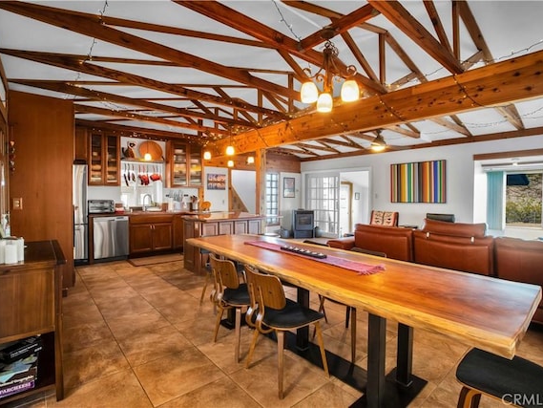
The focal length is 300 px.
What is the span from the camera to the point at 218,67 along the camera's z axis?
3292 millimetres

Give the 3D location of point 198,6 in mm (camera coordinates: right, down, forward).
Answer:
(-501, -1365, 2050)

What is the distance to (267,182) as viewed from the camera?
906cm

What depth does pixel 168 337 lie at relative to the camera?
2.75 m

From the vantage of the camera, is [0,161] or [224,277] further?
[0,161]

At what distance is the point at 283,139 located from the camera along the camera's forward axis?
5.28 meters

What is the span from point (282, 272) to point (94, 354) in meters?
1.77

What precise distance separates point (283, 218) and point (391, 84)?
6.04m

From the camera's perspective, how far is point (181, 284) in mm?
4330

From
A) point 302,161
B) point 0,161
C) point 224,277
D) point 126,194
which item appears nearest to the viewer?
point 224,277

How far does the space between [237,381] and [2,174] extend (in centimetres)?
310

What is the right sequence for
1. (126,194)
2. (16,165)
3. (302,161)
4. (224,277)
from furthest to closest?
1. (302,161)
2. (126,194)
3. (16,165)
4. (224,277)

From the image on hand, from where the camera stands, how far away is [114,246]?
564 centimetres

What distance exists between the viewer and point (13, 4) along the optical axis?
211 centimetres

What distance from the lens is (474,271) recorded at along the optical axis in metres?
3.31

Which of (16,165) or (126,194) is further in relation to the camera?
(126,194)

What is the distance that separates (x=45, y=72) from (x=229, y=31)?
2.29 meters

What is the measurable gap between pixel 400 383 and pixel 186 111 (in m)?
4.56

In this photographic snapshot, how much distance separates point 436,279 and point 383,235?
90.7 inches

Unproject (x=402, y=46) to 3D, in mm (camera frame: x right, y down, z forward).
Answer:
(1473, -1775, 3354)

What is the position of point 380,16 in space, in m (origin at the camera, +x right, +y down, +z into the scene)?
(1.00, -1.73, 2.75)

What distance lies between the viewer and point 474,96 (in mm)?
3080

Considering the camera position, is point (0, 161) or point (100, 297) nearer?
point (0, 161)
